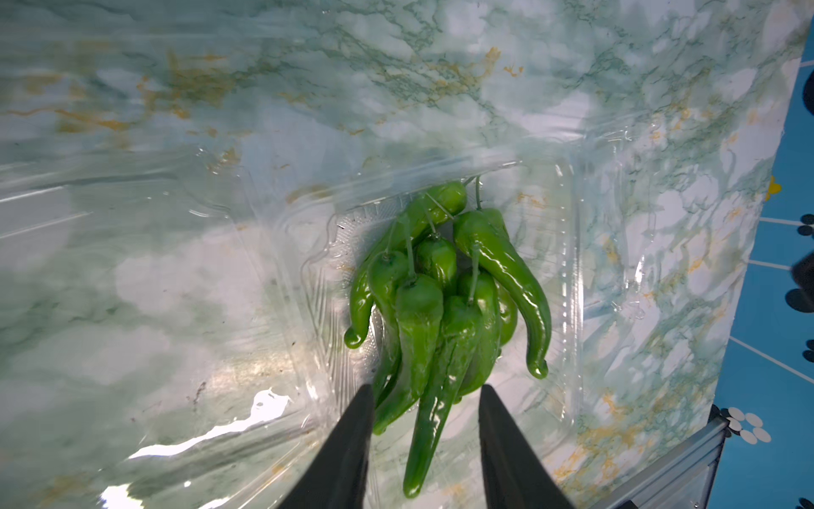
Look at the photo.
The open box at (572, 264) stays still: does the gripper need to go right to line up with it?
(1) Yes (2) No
(1) Yes
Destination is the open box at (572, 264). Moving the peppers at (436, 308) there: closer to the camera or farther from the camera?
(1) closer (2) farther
(2) farther
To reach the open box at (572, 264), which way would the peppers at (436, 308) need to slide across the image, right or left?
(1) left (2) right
(2) right
